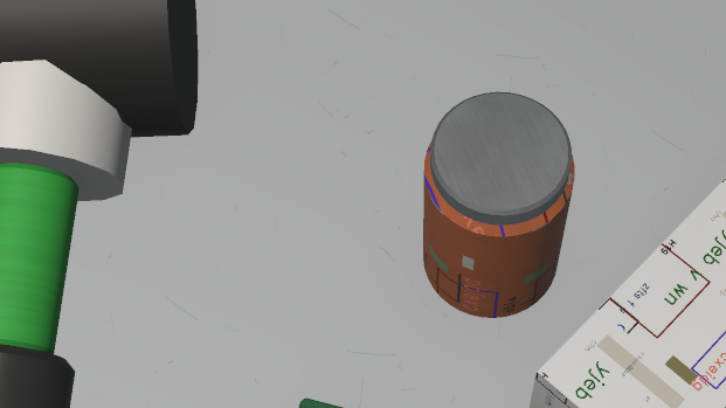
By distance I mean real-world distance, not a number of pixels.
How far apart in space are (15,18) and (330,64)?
36.3cm

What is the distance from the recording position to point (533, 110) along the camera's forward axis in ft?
2.606

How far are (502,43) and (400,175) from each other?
11.6 centimetres

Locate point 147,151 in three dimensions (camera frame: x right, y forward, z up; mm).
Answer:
(-133, 943, 32)

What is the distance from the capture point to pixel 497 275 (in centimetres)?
82.6

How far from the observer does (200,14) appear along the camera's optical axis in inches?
38.93

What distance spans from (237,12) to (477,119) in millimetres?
254

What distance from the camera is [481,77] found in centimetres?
96.0

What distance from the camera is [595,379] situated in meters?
0.804

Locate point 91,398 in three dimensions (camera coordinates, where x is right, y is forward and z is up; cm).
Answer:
(-15.4, 87.0, -11.1)

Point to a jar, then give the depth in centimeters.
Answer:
(496, 204), 77.0 centimeters

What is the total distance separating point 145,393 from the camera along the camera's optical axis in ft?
2.854

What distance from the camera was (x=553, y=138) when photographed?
2.579 feet

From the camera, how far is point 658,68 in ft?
3.149
